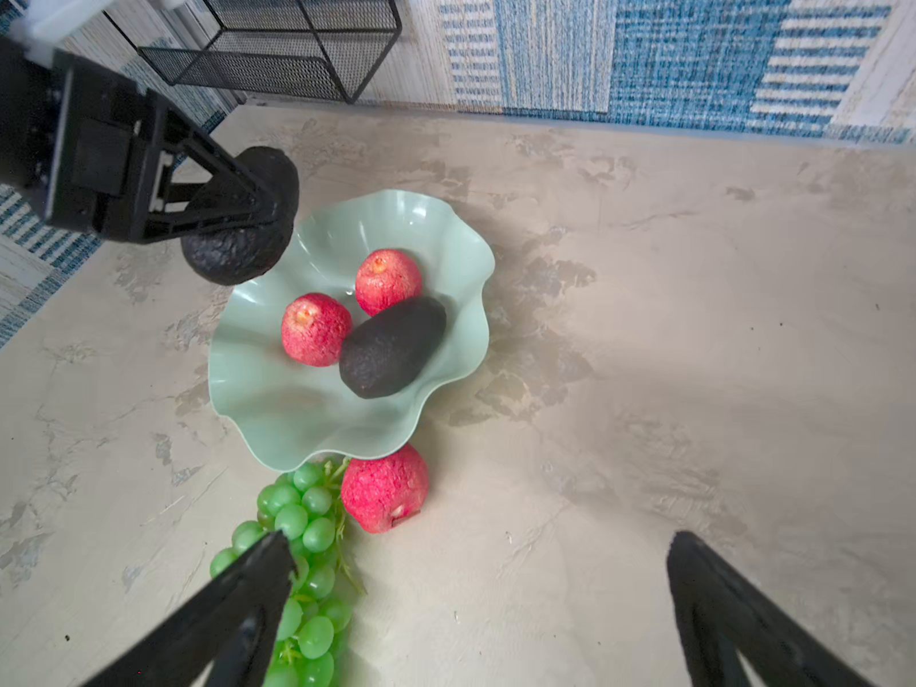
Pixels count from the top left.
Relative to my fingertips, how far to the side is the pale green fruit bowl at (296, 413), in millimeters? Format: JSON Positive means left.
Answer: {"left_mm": 137}
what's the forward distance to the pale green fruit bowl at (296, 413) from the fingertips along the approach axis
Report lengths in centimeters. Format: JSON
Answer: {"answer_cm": 18.0}
